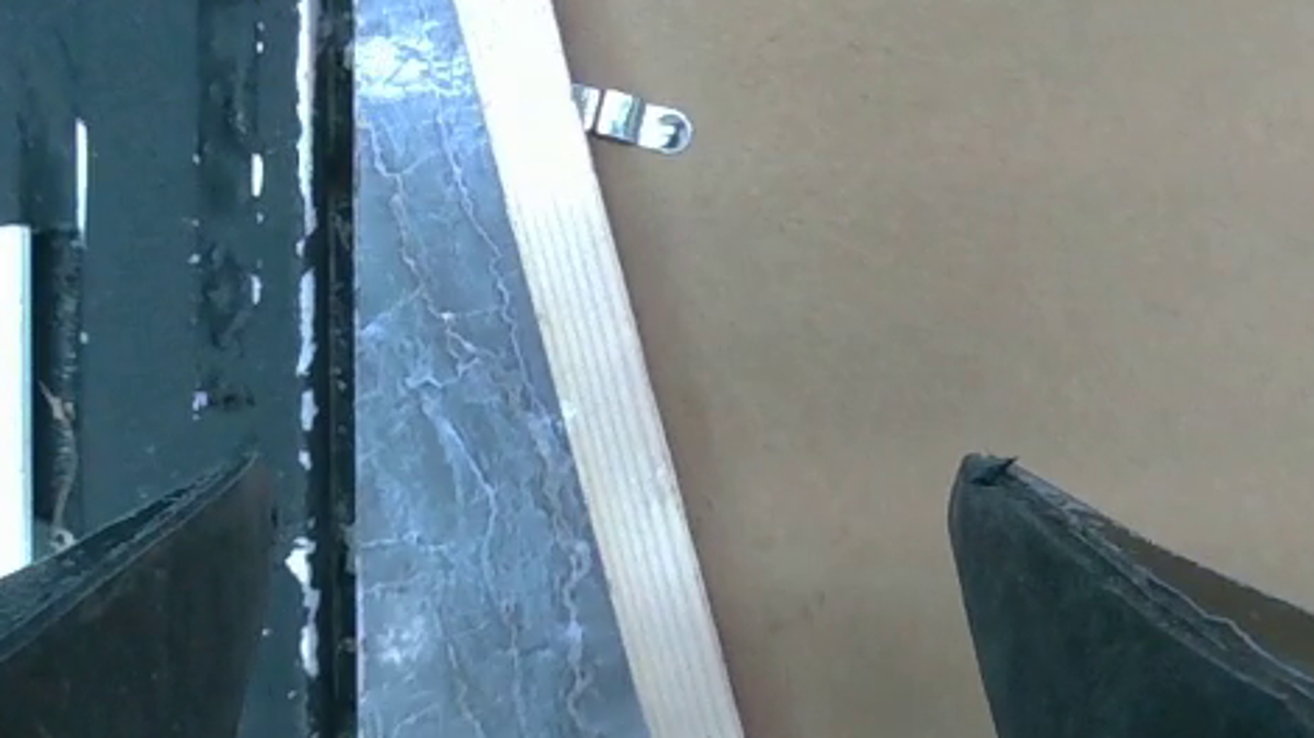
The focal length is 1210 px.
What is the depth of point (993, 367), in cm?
21.6
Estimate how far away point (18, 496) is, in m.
0.20
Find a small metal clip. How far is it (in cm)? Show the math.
Position in the image: (624, 118)
Endpoints: (581, 107), (692, 135)
Size in pixels = √((692 - 581)² + (135 - 107)²) = 114 px
True size ≈ 2.0 cm
Distance = focal length · true size / size in pixels = 1210 · 2.0 / 114 = 21.2 cm
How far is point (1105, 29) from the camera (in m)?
0.22
